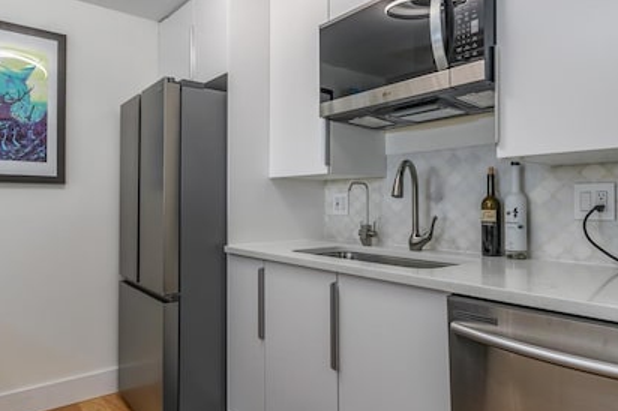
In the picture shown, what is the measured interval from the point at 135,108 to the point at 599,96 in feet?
6.65

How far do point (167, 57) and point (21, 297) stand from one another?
1.58 m

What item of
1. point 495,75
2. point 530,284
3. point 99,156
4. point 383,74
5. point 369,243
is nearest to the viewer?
point 530,284

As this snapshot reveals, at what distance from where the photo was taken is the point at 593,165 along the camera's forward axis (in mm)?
1442

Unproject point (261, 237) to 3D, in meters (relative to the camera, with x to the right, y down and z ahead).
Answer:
(-0.24, 0.16, 2.23)

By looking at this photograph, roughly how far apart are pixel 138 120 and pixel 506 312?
1.93 meters

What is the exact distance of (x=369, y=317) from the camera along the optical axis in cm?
138

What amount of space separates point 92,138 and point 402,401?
2217 millimetres

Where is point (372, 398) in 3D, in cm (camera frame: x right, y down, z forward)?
(20, 60, 137)

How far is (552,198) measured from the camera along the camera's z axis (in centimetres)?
153

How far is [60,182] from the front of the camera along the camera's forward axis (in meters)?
2.43

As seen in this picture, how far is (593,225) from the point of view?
1.43 meters

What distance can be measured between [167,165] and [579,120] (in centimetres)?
156

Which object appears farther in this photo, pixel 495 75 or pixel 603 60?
pixel 495 75

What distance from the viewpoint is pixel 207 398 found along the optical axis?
204 centimetres

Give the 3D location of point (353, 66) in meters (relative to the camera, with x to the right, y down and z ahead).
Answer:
(0.18, -0.56, 1.77)

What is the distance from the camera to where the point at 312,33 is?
201 centimetres

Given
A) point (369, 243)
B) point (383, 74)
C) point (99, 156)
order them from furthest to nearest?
point (99, 156) → point (369, 243) → point (383, 74)

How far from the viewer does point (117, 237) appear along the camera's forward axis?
8.62ft

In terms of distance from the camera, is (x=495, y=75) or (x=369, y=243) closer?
(x=495, y=75)

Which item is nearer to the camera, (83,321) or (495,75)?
(495,75)

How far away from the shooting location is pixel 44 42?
7.90 feet

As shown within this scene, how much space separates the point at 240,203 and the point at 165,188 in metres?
0.37
